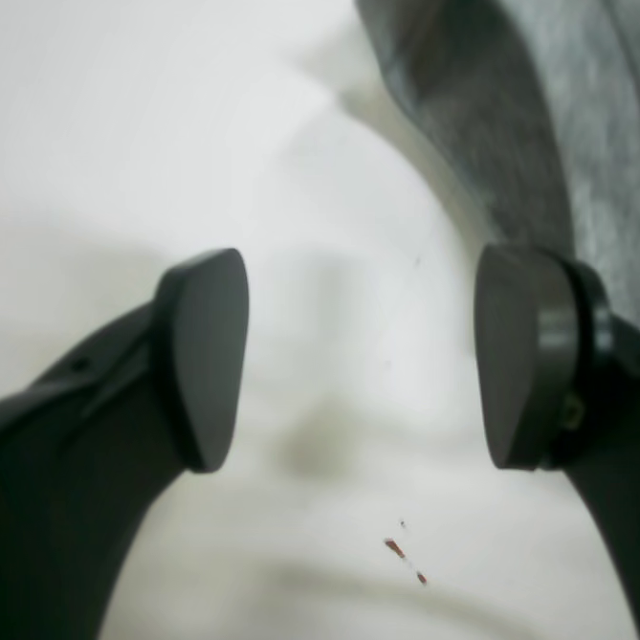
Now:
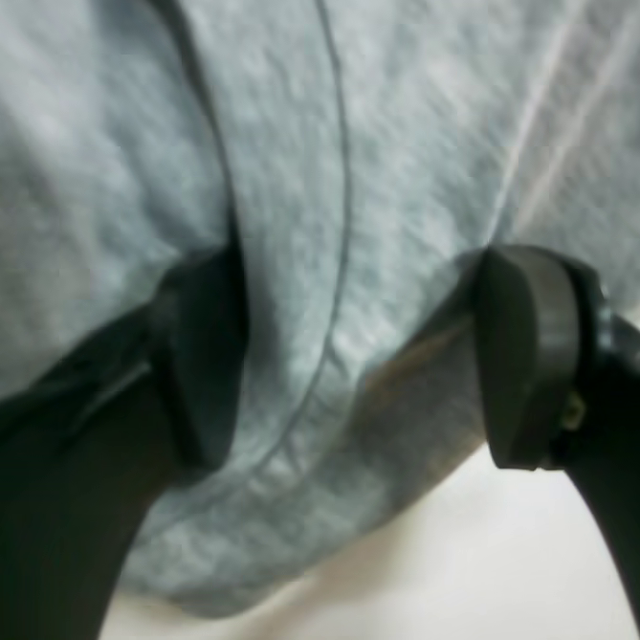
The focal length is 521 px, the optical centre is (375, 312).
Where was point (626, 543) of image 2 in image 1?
on the gripper
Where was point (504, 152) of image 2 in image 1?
out of view
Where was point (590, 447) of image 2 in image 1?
on the gripper
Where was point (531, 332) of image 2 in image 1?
on the gripper
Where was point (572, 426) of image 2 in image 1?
on the gripper
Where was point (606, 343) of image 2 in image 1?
on the gripper
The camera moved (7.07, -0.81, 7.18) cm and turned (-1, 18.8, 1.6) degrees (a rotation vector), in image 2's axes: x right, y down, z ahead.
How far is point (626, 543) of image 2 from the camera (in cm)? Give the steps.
Same point in image 1: it moves with the camera, so can't triangulate
Estimated depth ≈ 7.8 cm
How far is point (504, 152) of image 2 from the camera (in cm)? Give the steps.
Same point in image 1: out of view, so can't triangulate
Estimated depth ≈ 10.0 cm
